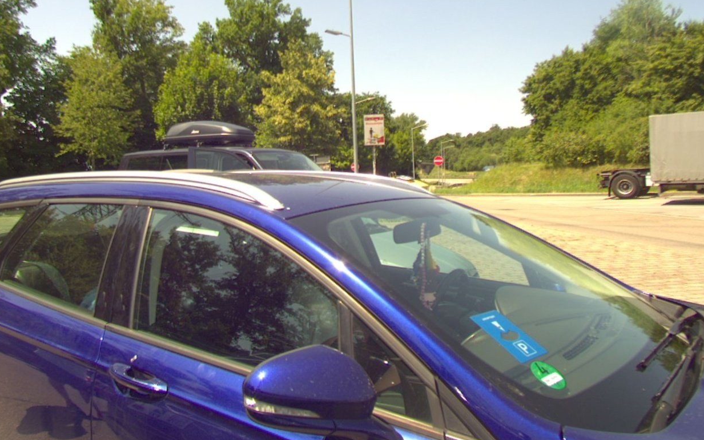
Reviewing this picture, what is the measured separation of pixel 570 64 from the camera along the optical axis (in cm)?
4849

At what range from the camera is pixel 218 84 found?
34.1 meters

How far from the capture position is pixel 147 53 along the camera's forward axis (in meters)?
45.9

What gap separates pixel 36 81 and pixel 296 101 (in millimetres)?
22890

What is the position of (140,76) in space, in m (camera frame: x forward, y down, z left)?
(47.55, -12.26, 18.72)

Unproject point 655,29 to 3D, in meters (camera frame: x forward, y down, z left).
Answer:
(44.65, -13.75, -22.02)

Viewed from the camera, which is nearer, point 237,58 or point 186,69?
point 186,69

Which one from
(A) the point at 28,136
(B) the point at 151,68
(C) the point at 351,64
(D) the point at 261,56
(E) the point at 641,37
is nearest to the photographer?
(C) the point at 351,64

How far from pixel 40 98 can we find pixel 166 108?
9786mm

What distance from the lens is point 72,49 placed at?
1693 inches

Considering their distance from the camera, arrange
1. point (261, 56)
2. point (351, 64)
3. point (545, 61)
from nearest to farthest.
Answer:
1. point (351, 64)
2. point (545, 61)
3. point (261, 56)

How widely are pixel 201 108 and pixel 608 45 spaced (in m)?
39.6

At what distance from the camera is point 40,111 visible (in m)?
33.7

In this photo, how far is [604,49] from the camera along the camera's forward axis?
169 feet

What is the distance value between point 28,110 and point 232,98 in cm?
1374

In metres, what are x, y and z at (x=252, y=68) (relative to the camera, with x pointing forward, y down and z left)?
(71.38, -18.93, 12.91)

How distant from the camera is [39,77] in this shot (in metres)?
36.2

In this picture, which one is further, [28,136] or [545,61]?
[545,61]

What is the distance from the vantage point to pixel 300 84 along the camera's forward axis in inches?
937

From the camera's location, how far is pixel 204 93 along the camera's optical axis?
33.3 meters

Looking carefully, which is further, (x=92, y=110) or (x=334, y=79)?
(x=92, y=110)

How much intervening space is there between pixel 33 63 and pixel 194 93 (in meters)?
13.5

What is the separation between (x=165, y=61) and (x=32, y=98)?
14667 mm
